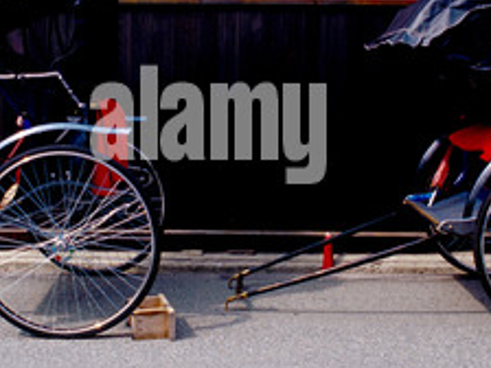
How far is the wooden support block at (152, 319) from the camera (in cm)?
384.8
